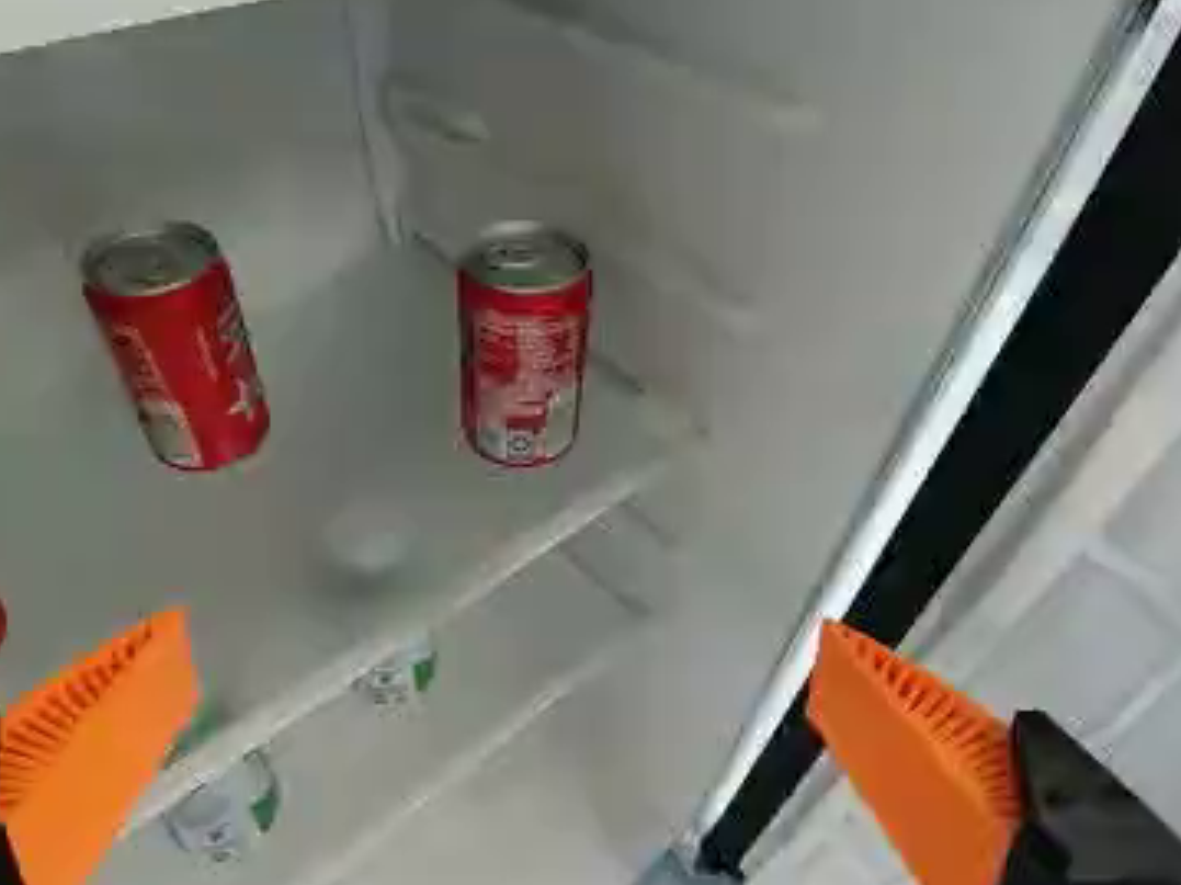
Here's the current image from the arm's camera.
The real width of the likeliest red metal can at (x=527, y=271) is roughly 0.053 meters.
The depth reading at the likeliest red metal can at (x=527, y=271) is 0.318 meters.
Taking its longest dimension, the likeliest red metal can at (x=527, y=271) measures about 0.110 meters.
